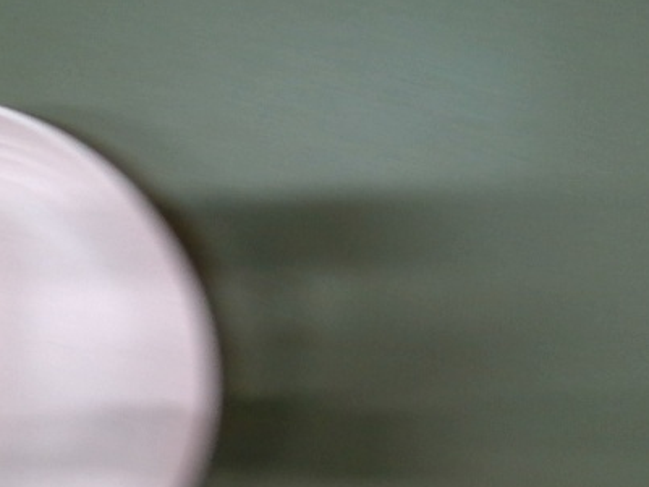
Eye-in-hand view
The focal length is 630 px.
* **est. distance the spot at pixel column 241, row 254 to the pink plate @ column 114, row 390:** 7.2cm
* **depth at the pink plate @ column 114, row 390:** 23.4cm
* **measured distance the spot at pixel column 415, row 237 to the spot at pixel column 560, row 105:** 6.8cm
* **distance between the spot at pixel column 287, row 67 and the spot at pixel column 369, row 175:** 4.9cm
* **distance from camera to the spot at pixel column 287, row 67:** 23.0cm
